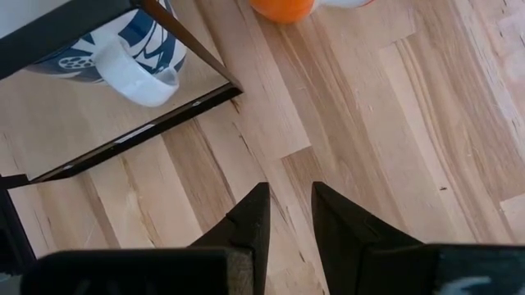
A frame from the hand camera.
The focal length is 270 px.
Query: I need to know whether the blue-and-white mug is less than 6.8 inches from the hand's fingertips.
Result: yes
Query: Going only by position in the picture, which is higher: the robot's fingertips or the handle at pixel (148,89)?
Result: the handle at pixel (148,89)
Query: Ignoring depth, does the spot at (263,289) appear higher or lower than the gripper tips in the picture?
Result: lower
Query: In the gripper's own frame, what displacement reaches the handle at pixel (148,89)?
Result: 2.7 inches to the left / 1.5 inches up / 1.4 inches forward
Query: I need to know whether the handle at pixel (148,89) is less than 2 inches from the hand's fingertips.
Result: no
